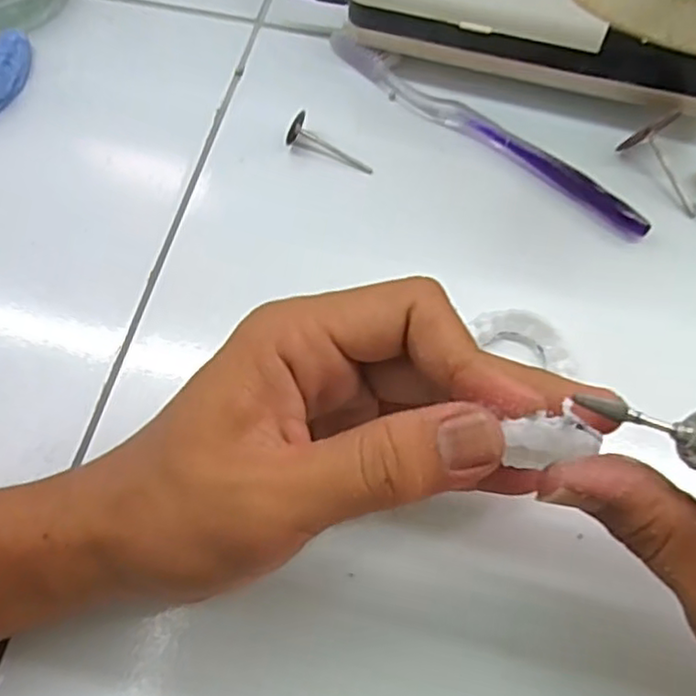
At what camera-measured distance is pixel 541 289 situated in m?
0.319

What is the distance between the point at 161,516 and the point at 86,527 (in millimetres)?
28

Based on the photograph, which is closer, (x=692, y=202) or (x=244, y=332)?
(x=244, y=332)

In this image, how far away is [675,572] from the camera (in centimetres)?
17.4

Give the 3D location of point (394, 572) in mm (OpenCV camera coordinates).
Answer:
(17, 85, 247)

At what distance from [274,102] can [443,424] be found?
0.230 meters

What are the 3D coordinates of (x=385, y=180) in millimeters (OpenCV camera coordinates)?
(18, -82, 321)

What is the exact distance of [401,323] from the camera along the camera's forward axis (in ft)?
0.623

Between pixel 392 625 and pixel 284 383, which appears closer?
pixel 284 383

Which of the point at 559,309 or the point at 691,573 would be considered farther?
the point at 559,309

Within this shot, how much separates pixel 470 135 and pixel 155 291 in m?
0.168

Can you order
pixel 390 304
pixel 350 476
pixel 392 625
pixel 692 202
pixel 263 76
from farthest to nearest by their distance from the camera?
pixel 263 76 > pixel 692 202 > pixel 392 625 > pixel 390 304 > pixel 350 476

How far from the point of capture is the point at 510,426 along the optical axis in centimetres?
17.9

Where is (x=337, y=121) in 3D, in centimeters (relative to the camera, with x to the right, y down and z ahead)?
(-0.5, -11.4, 33.0)

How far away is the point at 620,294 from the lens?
308 mm

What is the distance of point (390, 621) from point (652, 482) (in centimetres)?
11.5

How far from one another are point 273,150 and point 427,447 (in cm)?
20.7

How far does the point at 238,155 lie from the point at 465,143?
0.112 m

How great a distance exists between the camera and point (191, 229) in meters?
0.311

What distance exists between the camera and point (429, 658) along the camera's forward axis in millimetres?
239

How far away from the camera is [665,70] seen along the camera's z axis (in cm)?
30.4

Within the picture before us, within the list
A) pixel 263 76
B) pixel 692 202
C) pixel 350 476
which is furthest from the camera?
pixel 263 76

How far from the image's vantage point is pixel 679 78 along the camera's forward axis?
0.302 metres
